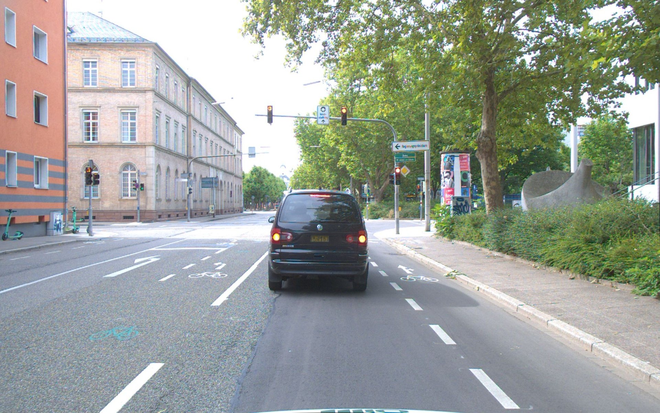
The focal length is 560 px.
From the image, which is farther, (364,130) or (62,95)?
(364,130)

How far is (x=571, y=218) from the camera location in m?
11.7

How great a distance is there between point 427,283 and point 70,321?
640 centimetres

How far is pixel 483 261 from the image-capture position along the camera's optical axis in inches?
544

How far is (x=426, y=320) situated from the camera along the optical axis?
7.38 metres

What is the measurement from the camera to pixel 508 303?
8.71m

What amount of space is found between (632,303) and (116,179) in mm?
42636

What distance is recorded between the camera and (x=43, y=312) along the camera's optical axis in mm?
7657

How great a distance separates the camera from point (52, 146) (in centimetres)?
2609

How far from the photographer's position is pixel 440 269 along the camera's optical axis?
44.3ft

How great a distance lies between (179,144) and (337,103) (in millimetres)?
16115

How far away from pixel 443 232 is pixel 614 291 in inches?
534

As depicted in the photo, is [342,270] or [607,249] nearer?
[342,270]

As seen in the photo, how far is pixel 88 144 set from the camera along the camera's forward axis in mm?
44143

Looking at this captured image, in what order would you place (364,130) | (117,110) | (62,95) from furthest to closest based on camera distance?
1. (364,130)
2. (117,110)
3. (62,95)

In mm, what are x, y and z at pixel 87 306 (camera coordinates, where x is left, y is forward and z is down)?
(3625, 8102, 1429)

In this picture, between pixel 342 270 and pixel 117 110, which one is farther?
pixel 117 110

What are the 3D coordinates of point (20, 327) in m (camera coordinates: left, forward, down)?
(3.80, 6.69, 1.43)

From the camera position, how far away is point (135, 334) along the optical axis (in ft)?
21.0

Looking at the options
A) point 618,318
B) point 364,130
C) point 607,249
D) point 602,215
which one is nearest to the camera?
point 618,318

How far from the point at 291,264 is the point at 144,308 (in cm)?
231

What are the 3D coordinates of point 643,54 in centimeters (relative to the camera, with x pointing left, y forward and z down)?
(-535, 963, -246)

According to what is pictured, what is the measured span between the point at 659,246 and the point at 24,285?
426 inches
